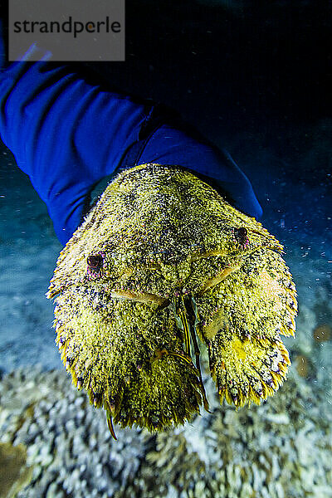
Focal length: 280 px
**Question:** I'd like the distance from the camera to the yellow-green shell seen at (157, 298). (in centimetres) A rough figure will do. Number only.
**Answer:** 14

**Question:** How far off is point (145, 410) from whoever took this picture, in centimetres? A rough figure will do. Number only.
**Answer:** 13

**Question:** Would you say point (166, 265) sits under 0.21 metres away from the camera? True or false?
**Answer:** True

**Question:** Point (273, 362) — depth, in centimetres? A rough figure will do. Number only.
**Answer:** 14

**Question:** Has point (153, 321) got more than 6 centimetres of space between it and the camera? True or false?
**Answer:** True

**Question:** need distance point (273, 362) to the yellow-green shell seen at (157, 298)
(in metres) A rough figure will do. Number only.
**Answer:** 0.07

